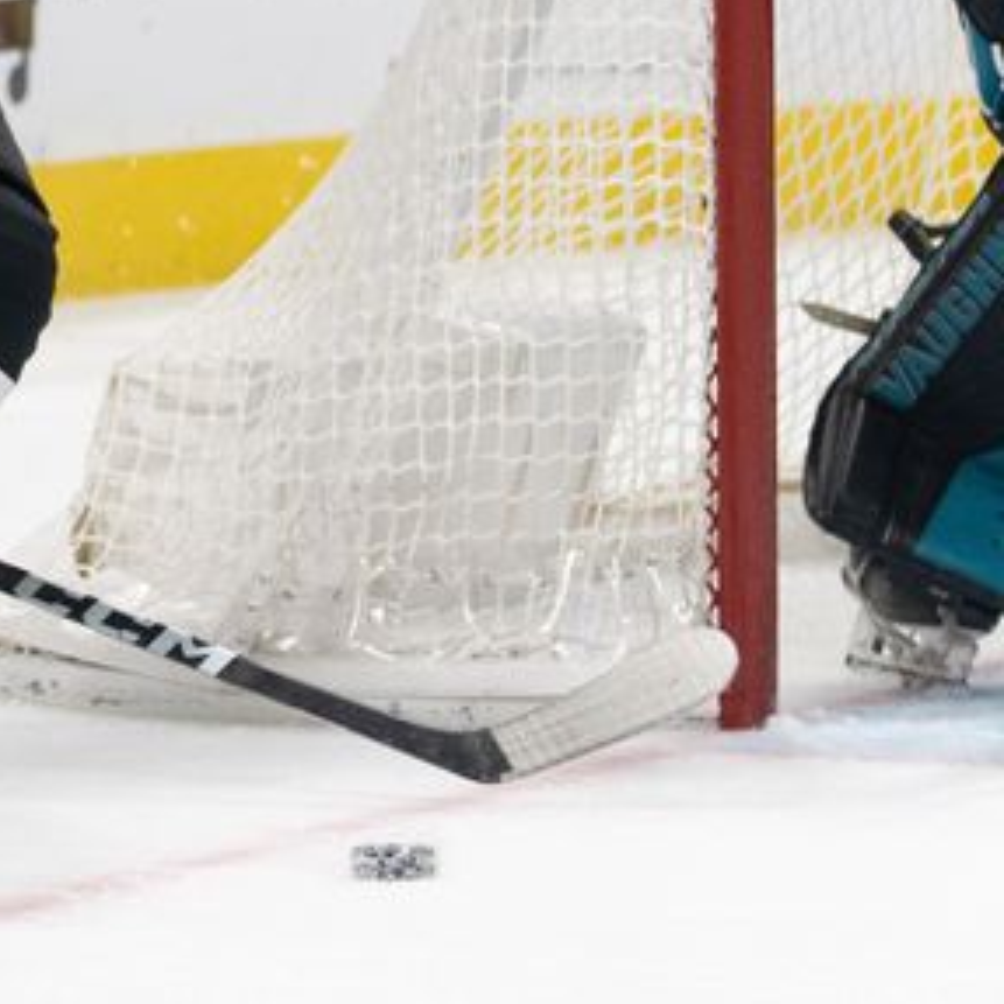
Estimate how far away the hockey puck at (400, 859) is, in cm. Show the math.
Endpoints: (350, 864), (439, 860)
Real span ≈ 5.9 cm
Span in pixels = √((439 - 350)² + (864 - 860)²) = 89 px
Focal length ≈ 10790 px
Distance from the camera = focal length · real span / span in pixels = 10790 · 5.9 / 89 = 715.3 cm
